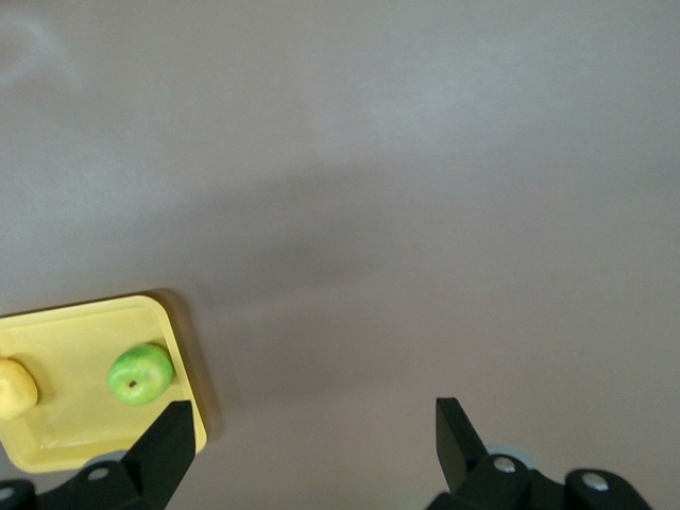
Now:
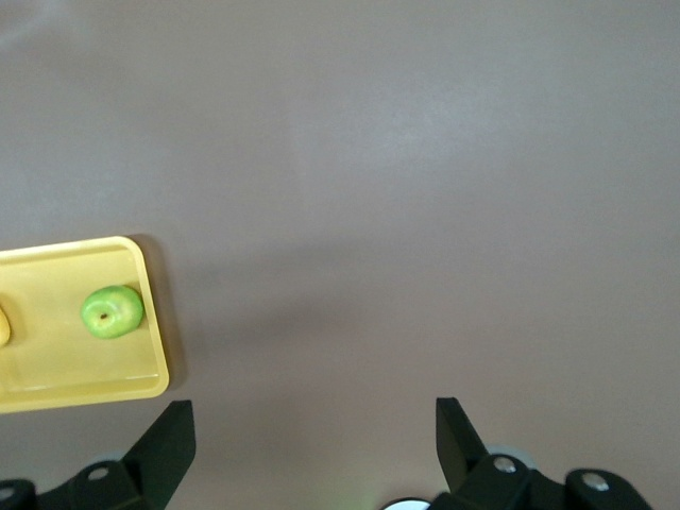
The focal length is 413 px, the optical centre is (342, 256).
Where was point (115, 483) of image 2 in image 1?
on the gripper
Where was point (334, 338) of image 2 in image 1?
[378, 385]
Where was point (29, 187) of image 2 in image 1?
[38, 244]
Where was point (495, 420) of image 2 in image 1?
[555, 460]
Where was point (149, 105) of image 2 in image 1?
[157, 149]
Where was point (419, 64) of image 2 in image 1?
[466, 82]
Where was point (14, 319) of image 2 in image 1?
[40, 379]
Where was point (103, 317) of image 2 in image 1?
[132, 385]
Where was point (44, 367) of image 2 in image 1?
[77, 423]
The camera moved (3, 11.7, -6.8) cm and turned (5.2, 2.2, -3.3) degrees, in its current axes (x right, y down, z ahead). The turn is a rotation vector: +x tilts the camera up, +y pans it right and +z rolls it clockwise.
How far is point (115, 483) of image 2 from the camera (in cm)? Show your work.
Match in image 1: it moves with the camera, so can't triangulate
Depth: about 9.9 cm
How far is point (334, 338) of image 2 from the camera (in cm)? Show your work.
Match in image 1: (378, 385)
Lens distortion: small
Corrected for the turn = (378, 385) rotated by (-5.2, -2.2, 3.3) degrees = (354, 429)
Parallax in y = 429 - 338 = 91 px
Pixels from centre = 429 - 256 = 173 px
Depth = (focal length * move down - pixels from centre * move ahead) / parallax = (413 * 11.7 - 173 * (-6.8)) / 91 = (4832.1 - (-1176.4)) / 91 = 6008.5 / 91 = 66.0 cm
